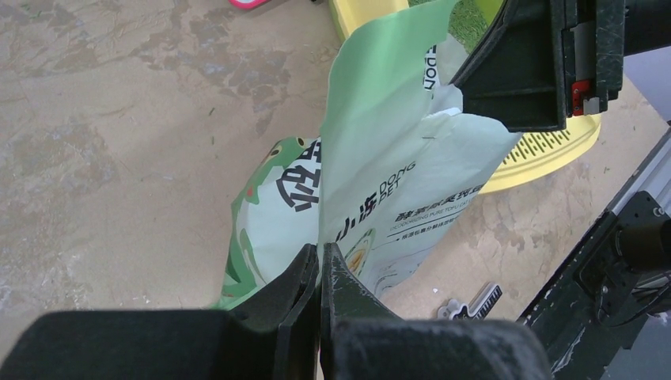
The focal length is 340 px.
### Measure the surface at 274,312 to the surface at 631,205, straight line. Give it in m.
Looks like 0.609 metres.

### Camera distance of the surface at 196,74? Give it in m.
It's about 0.386 metres away.

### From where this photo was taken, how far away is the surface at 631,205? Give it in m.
Close to 0.494 metres.

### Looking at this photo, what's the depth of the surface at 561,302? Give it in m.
About 0.428 metres.

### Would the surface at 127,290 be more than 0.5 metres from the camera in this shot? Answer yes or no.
no

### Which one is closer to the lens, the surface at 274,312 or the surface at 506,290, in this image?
That's the surface at 274,312.

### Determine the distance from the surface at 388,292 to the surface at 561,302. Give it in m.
I get 0.234 metres.

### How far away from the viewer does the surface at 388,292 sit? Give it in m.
Approximately 0.379 metres.

